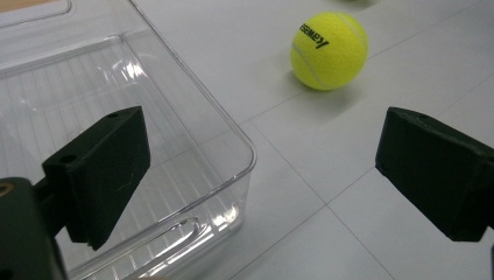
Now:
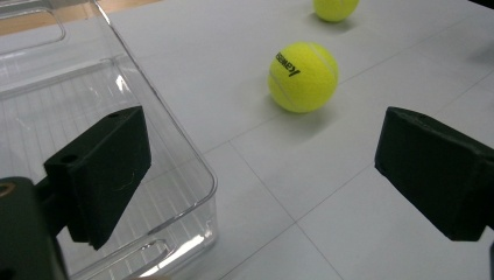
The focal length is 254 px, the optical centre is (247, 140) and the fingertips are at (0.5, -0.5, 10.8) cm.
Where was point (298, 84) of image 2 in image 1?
[326, 56]
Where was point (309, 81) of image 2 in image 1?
[338, 53]
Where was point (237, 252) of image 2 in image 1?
[265, 235]
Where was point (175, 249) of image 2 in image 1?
[199, 232]
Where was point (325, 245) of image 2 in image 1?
[359, 228]
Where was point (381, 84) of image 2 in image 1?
[407, 63]
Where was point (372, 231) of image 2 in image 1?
[408, 214]
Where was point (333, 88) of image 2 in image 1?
[363, 61]
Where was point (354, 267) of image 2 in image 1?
[392, 252]
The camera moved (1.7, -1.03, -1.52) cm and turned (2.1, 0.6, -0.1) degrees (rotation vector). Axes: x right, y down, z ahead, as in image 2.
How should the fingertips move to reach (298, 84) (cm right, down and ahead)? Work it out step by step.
Same point in image 1: (326, 56)
Lens distortion: small
Corrected for the turn = (326, 56) rotated by (-2.1, -0.6, 0.1) degrees = (322, 67)
Parallax in x = 322 - 298 = 24 px
Pixels from centre = 322 - 247 = 75 px
Depth = (focal length * move right - pixels from centre * move ahead) / parallax = (254 * 1.7 - 75 * (-1.52)) / 24 = (431.8 - (-114)) / 24 = 545.8 / 24 = 22.7 cm
Right of the camera = (x - centre x) * depth / focal length = (298 - 247) * 22.7 / 254 = 4.6 cm
Down from the camera = (y - centre y) * depth / focal length = (84 - 140) * 22.7 / 254 = -5.0 cm
From the fingertips = (right, down, depth) - fingertips = (4.6, -5.0, 22.7) - (0.5, -0.5, 10.8) = (4.1, -4.5, 11.9) cm
Is that point where the fingertips would close? no
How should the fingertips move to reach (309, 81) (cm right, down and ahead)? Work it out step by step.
Same point in image 1: (338, 53)
Lens distortion: small
Corrected for the turn = (338, 53) rotated by (-2.1, -0.6, 0.1) degrees = (334, 64)
Parallax in x = 334 - 309 = 25 px
Pixels from centre = 334 - 247 = 87 px
Depth = (focal length * move right - pixels from centre * move ahead) / parallax = (254 * 1.7 - 87 * (-1.52)) / 25 = (431.8 - (-132.24)) / 25 = 564.04 / 25 = 22.6 cm
Right of the camera = (x - centre x) * depth / focal length = (309 - 247) * 22.6 / 254 = 5.5 cm
Down from the camera = (y - centre y) * depth / focal length = (81 - 140) * 22.6 / 254 = -5.2 cm
From the fingertips = (right, down, depth) - fingertips = (5.5, -5.2, 22.6) - (0.5, -0.5, 10.8) = (5.0, -4.7, 11.8) cm
Is that point where the fingertips would close? no
